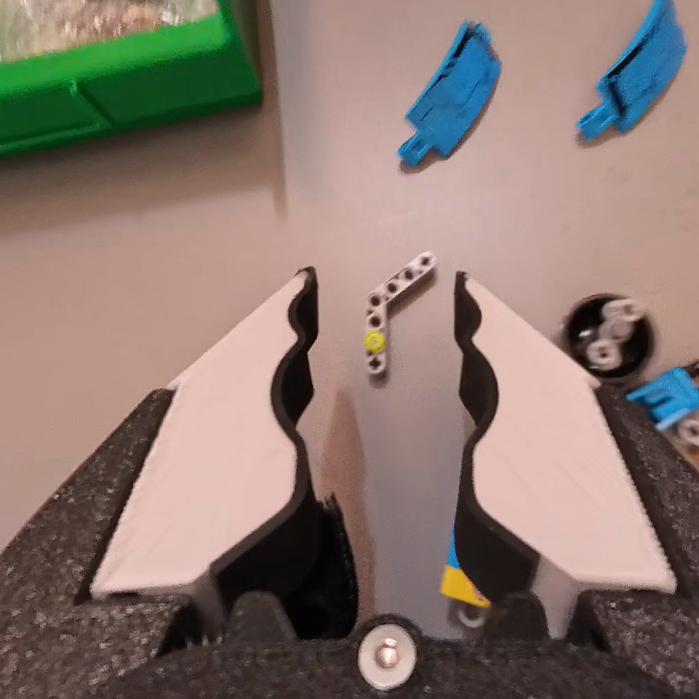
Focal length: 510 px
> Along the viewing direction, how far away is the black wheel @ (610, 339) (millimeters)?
150 mm.
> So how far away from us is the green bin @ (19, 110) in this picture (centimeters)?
20 cm.
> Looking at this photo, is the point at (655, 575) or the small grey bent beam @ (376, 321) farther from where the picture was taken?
The small grey bent beam @ (376, 321).
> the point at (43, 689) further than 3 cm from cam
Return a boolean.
True
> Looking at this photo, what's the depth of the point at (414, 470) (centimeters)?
18 cm.
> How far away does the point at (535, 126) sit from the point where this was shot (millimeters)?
201 mm.
